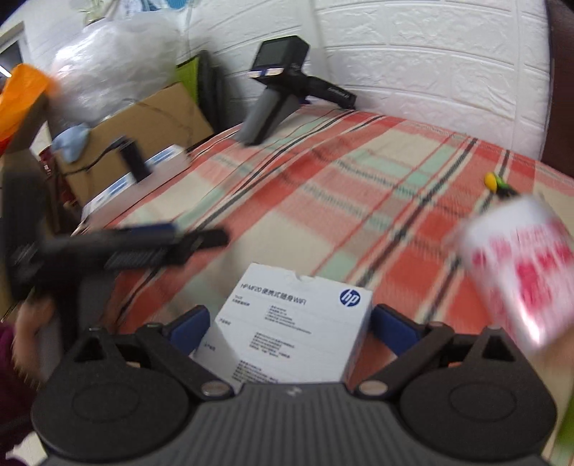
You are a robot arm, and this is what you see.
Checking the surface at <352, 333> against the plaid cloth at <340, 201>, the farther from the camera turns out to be the plaid cloth at <340, 201>.
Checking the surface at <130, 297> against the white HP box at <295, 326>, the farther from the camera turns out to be the surface at <130, 297>.
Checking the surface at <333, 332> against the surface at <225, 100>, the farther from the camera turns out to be the surface at <225, 100>.
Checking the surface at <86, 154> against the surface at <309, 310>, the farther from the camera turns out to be the surface at <86, 154>.
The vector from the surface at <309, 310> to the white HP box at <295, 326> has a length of 0.9 cm.
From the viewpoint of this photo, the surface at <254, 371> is 10.1 cm away.
